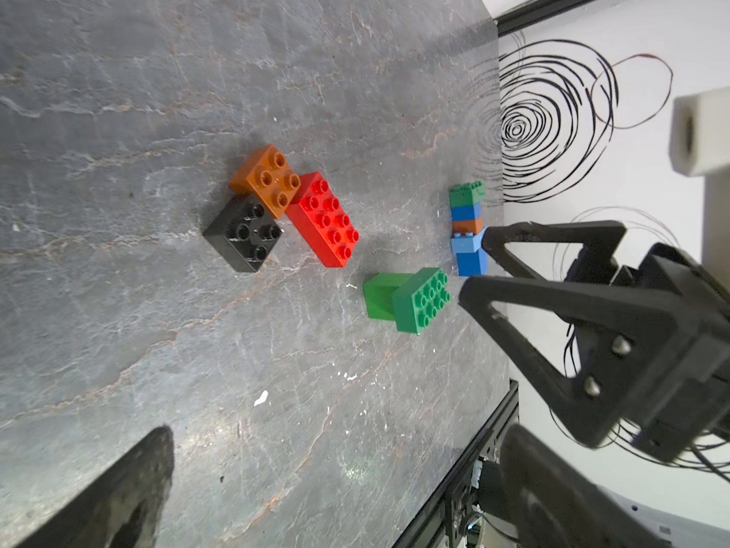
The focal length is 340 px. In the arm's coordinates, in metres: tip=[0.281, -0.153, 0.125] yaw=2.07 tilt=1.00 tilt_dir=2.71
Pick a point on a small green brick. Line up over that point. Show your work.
Small green brick: pixel (421, 297)
Where the gripper would land: (147, 366)
Gap right in the picture ≈ 0.180 m
Gap up in the picture ≈ 0.024 m
Picture right, in the arm's axes = (cos(yaw), sin(yaw)) = (cos(2.07), sin(2.07)) = (-0.479, 0.878)
Picture up, in the arm's axes = (-sin(yaw), cos(yaw)) = (-0.878, -0.479)
Move = gap right × picture right + gap up × picture up = 0.180 × (-0.479, 0.878) + 0.024 × (-0.878, -0.479) = (-0.107, 0.147) m
Goal = tip + move = (0.281, -0.153) + (-0.107, 0.147) = (0.174, -0.006) m
Length of the move = √((-0.107)² + 0.147²) = 0.182 m
Lined up before moving (within 0.02 m)? 0.182 ≥ 0.02, so no
